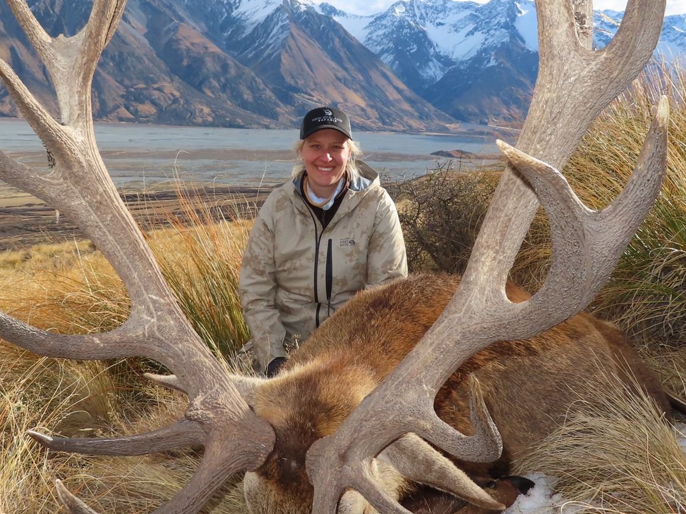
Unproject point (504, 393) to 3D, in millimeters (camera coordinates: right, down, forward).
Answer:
(758, 645, 3227)

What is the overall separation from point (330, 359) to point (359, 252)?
5.68ft

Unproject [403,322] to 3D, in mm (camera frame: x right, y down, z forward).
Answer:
(272, 302, 3096)

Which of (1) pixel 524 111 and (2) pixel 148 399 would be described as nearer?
(2) pixel 148 399

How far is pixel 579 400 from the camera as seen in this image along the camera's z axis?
3361 mm

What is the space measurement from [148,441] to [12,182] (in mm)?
1163

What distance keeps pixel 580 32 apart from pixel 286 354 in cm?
251

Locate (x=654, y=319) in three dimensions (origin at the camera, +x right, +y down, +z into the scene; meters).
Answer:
(2.01, 0.40, 4.45)

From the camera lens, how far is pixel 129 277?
263 centimetres

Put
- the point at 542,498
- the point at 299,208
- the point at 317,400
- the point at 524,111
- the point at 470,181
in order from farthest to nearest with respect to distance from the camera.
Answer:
the point at 524,111, the point at 470,181, the point at 299,208, the point at 542,498, the point at 317,400

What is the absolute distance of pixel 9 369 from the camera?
191 inches

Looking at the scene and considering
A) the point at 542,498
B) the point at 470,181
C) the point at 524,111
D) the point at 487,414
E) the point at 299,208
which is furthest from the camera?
the point at 524,111

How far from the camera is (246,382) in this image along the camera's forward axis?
2.74 m

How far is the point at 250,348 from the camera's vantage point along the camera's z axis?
4.87m

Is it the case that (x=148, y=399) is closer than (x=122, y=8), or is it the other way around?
(x=122, y=8)

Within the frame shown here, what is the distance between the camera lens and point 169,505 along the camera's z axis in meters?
2.42

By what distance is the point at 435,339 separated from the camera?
2.50 metres

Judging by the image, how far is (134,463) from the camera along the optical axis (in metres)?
3.76

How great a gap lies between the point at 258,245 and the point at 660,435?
2.67m

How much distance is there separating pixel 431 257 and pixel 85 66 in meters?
4.40

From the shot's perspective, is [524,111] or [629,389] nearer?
[629,389]

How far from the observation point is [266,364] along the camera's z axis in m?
4.43

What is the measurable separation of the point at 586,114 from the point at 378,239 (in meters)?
2.13
